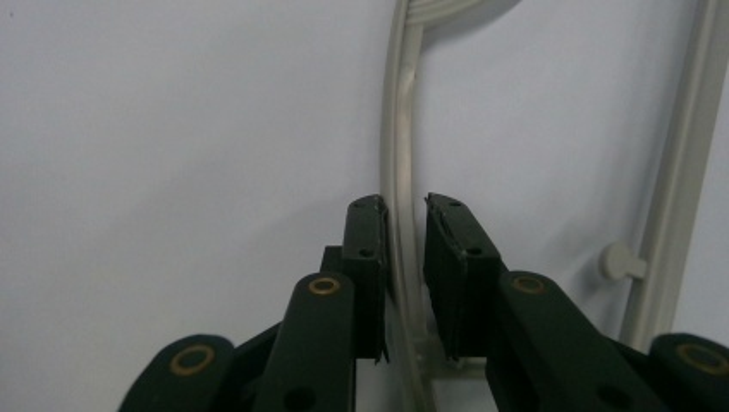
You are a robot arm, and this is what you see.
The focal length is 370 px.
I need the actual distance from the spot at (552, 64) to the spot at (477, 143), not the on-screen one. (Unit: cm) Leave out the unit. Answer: 3.9
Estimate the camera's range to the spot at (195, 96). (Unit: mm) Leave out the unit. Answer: 124
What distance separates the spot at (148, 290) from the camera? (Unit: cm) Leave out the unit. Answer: 11.0
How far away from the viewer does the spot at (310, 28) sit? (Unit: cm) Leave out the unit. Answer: 12.9
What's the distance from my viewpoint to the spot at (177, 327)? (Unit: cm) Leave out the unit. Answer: 10.7
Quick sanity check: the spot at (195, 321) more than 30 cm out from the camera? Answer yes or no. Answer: No
